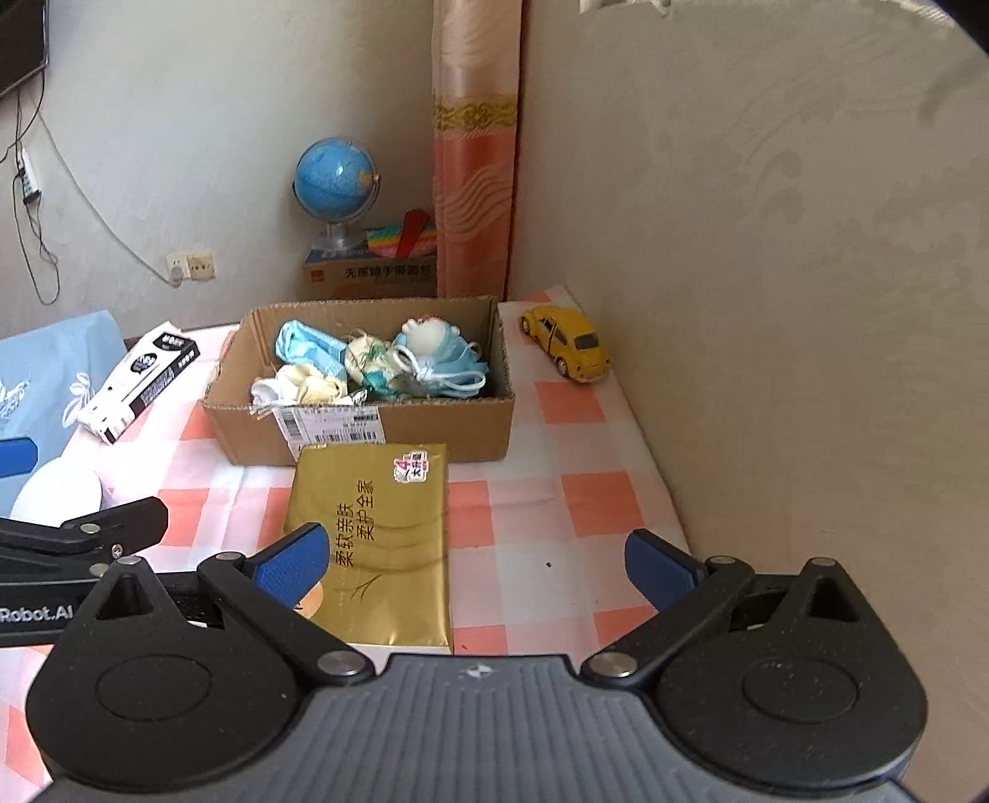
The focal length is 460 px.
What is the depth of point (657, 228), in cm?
33.1
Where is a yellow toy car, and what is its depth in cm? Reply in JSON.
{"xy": [561, 330], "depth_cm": 42.7}
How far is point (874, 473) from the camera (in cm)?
14.8
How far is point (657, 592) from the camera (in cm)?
10.8
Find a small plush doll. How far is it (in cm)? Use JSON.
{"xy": [431, 358], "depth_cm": 32.3}
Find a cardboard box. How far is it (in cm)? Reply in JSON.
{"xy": [475, 427], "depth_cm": 32.2}
